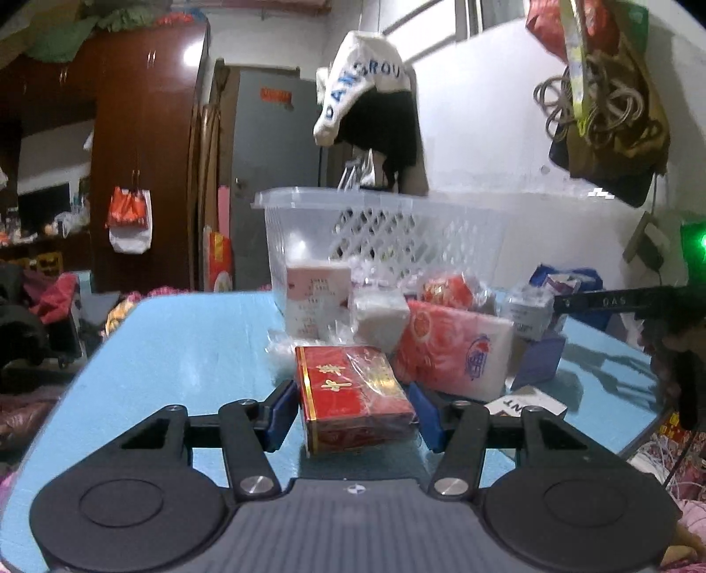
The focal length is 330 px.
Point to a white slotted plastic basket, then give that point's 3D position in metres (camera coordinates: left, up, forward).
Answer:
[388, 234], at (-0.032, 0.070, 0.284)

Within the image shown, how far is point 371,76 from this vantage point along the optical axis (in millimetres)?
1133

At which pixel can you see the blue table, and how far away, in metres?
(177, 353), 0.246 metres

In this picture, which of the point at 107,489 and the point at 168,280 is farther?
the point at 168,280

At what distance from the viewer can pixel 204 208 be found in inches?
91.59

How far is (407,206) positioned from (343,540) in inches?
10.39

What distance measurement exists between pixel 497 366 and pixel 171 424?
184 mm

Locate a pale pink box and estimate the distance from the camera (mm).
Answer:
(318, 295), 253 mm

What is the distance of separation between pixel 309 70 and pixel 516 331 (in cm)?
320.7

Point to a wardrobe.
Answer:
[146,176]

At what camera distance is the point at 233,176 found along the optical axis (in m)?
2.346

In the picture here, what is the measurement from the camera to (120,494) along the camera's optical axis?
4.6cm

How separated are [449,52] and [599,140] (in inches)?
38.90

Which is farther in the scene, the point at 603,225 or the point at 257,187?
the point at 257,187

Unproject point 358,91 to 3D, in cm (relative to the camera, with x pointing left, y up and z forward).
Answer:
(-2.3, 87.7, 108.1)

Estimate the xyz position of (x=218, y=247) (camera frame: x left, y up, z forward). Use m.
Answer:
(1.039, 0.505, 2.354)

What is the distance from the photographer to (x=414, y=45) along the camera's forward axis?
1223mm

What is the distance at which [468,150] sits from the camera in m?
1.073

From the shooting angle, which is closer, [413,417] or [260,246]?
[413,417]

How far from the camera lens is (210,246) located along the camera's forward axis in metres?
2.314

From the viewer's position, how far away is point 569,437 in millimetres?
74

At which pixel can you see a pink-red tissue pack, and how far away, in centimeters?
(455, 348), 20.2 centimeters
